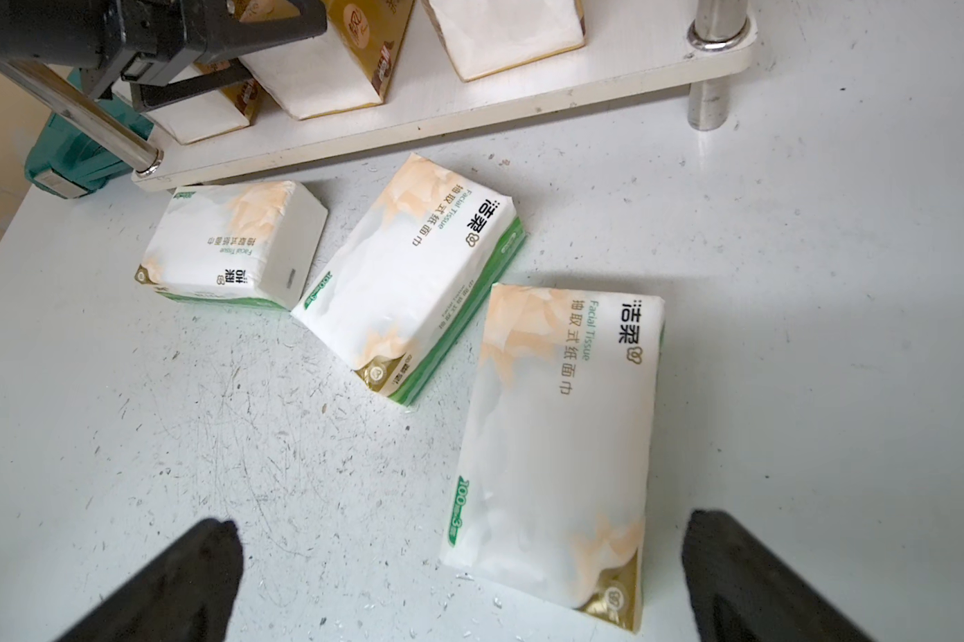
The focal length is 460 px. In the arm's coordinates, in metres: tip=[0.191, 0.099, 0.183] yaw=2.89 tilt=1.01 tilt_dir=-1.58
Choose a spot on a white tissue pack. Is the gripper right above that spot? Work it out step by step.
White tissue pack: pixel (545, 530)
Spot straight below the gripper: (559, 552)
Gap right in the image ≈ -0.005 m
Gap up in the image ≈ 0.008 m
Image right, in the arm's axes = (cos(yaw), sin(yaw)) = (cos(2.89), sin(2.89)) = (-0.969, 0.249)
Image up, in the arm's axes = (-sin(yaw), cos(yaw)) = (-0.249, -0.969)
Move = gap right × image right + gap up × image up = -0.005 × (-0.969, 0.249) + 0.008 × (-0.249, -0.969) = (0.003, -0.009) m
New position = tip + move = (0.191, 0.099) + (0.003, -0.009) = (0.194, 0.090) m
Length of the move = √(0.003² + (-0.009)²) = 0.009 m
Lined up (within 0.02 m)? 0.009 < 0.02, so yes
